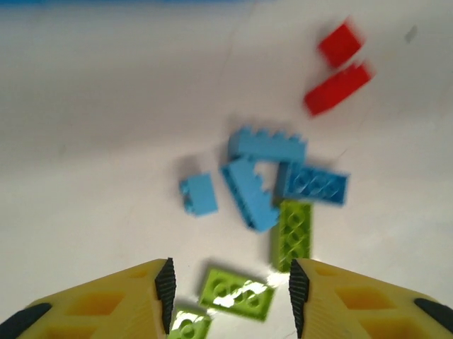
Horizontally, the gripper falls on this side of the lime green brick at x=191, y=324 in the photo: right
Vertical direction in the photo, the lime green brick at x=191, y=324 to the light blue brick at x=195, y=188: up.
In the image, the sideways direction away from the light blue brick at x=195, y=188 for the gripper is right.
